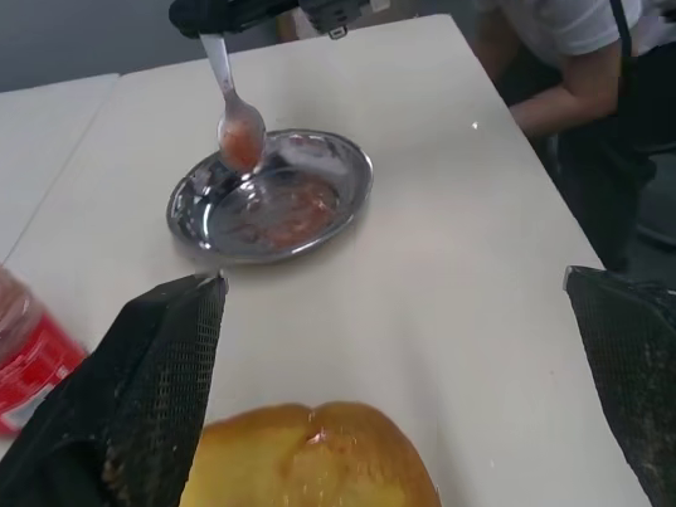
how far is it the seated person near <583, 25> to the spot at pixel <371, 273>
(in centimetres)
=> About 59.8 centimetres.
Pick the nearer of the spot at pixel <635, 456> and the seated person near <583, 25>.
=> The spot at pixel <635, 456>.
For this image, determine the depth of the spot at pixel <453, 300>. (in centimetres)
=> About 28.4 centimetres.
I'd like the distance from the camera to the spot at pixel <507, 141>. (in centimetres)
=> About 37.6 centimetres.
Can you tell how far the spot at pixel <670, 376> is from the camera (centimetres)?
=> About 6.8 centimetres.
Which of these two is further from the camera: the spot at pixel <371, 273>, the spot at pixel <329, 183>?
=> The spot at pixel <329, 183>.
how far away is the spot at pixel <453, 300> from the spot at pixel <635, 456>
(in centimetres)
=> About 20.8 centimetres.
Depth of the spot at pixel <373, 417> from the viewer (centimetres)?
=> About 21.0 centimetres.
